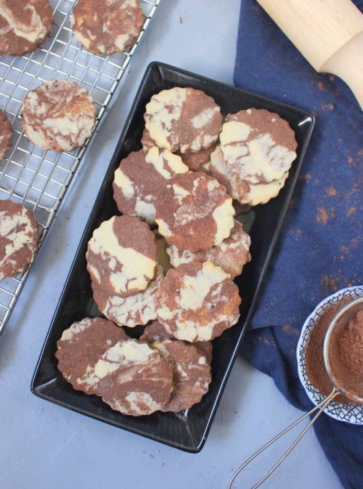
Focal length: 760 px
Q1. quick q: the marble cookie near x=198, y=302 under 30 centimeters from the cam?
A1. no

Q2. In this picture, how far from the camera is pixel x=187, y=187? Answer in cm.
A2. 57.4 centimeters

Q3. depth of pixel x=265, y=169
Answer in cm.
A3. 58.0 centimeters

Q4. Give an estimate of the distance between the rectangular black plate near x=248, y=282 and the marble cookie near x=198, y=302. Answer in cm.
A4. 4.4 centimeters

